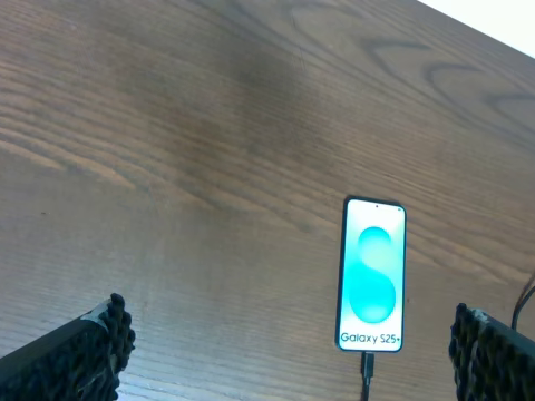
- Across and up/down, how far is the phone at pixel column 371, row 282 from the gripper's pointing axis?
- Right 8.3 cm; down 17.4 cm
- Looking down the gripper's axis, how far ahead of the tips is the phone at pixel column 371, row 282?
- 23.6 cm
